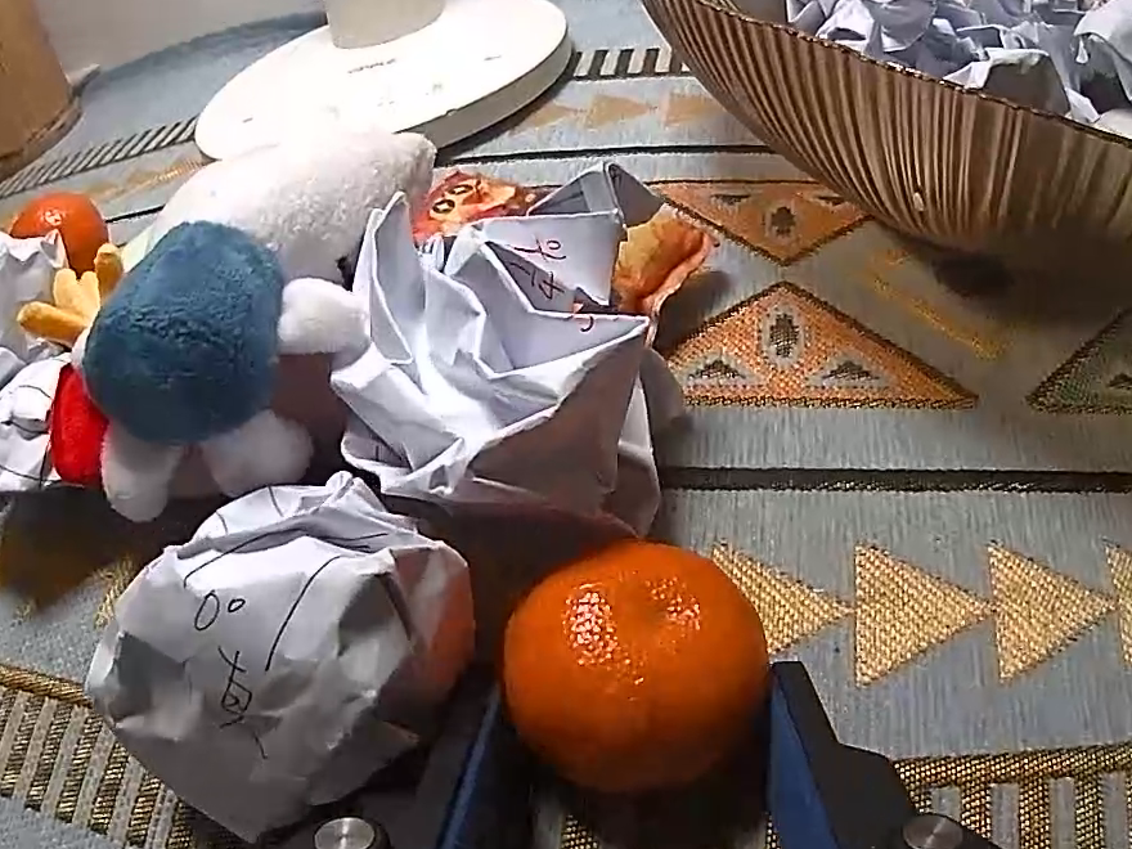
1. From the camera's view, which side of the white desk lamp faces away from the orange @ (634,659), right or left, so a sideways reach there won't hit the orange @ (634,659)?
left
2. Does reaching the white desk lamp with the camera take a longer move than reaching the orange @ (634,659)?
yes
3. If they were matching objects, which would take up more pixels in this wrist-camera shot, the white desk lamp or the orange @ (634,659)?
the orange
4. Which direction should a lid resting on the orange @ (634,659) be shifted in the image to cover the white desk lamp instead, right or left?
left
